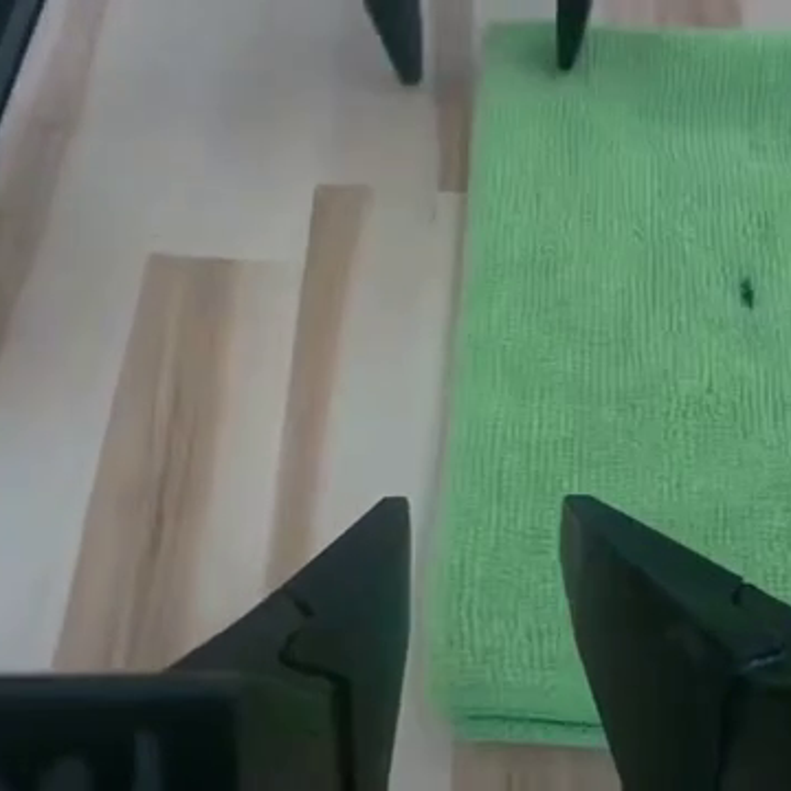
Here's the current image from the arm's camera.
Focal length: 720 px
the green towel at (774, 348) left or right of hand	right
the green towel vert. offset from the tool axis, wrist cam (cm; positive means up)	0.3
approach-axis distance from the fingertips to the green towel (cm)	8.2
